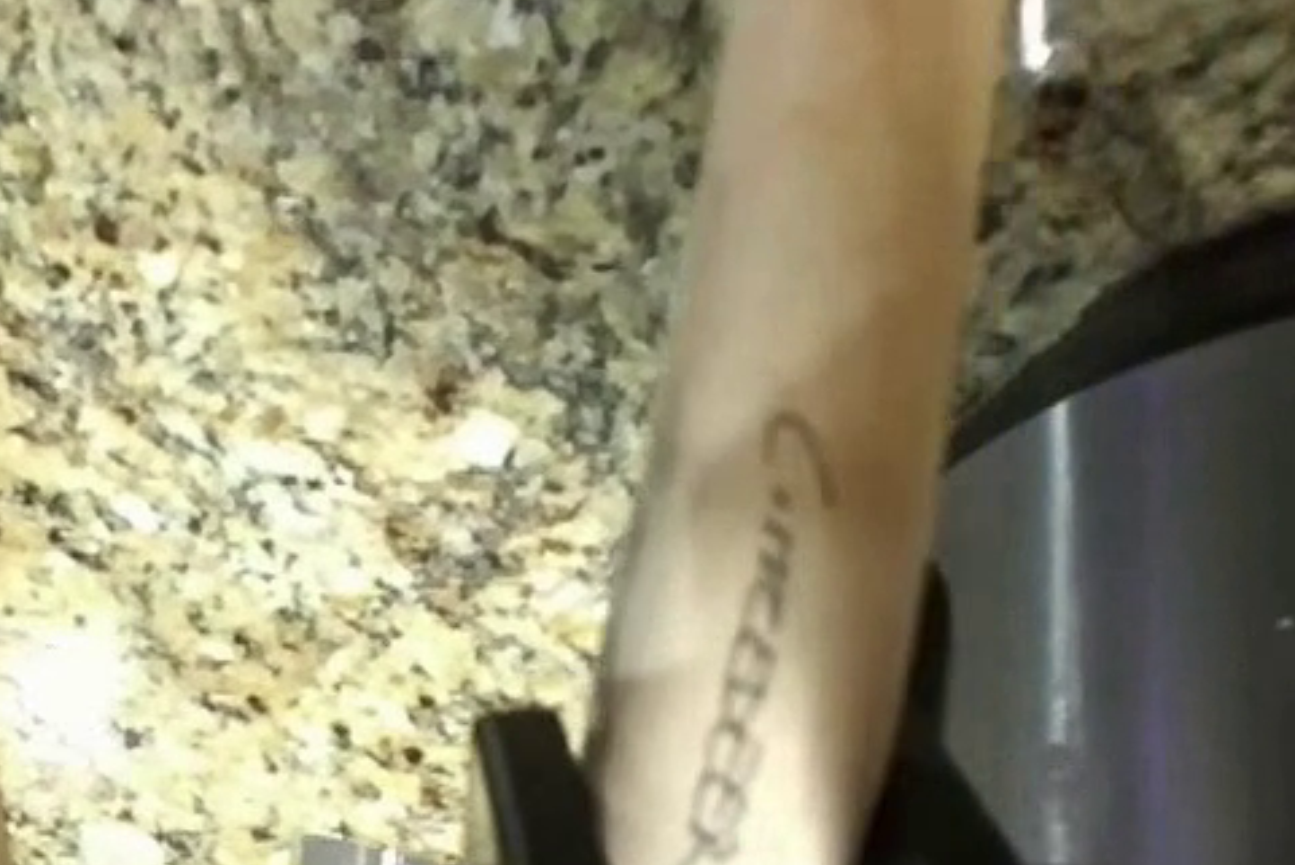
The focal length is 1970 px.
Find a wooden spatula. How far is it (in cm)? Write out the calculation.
Pixel: (795, 451)
Endpoints: (672, 339), (951, 387)
Size in pixels = √((951 - 672)² + (387 - 339)²) = 283 px
Real size ≈ 2.0 cm
Depth = focal length × real size / size in pixels = 1970 × 2.0 / 283 = 13.9 cm
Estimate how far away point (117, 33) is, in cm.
34.7
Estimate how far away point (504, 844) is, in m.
0.15
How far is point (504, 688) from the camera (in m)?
0.48
